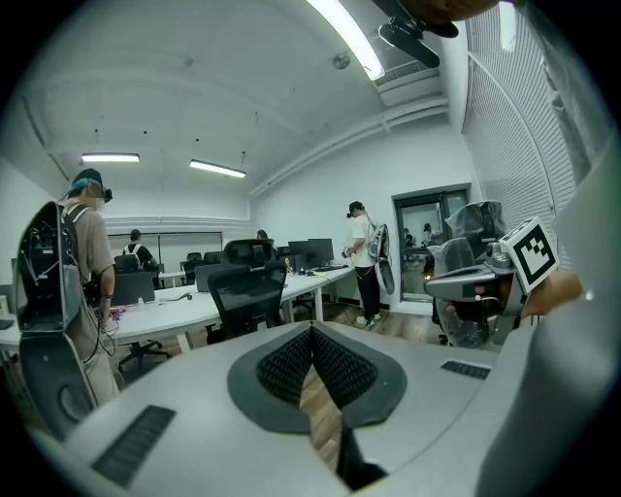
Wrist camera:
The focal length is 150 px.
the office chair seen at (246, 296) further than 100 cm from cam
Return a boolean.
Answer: false
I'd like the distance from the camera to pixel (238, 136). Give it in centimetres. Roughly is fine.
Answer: In camera coordinates, pixel (238, 136) has a depth of 237 cm.
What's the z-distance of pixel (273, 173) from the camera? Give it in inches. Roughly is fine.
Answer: From the viewpoint of this photo, pixel (273, 173) is 144 in away.
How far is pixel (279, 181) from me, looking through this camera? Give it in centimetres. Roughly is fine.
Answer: From the lens, pixel (279, 181) is about 366 cm away.
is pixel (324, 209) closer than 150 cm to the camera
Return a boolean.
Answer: false
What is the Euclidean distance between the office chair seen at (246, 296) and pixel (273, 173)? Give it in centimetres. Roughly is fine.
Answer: The real-world distance between the office chair seen at (246, 296) and pixel (273, 173) is approximately 374 cm.
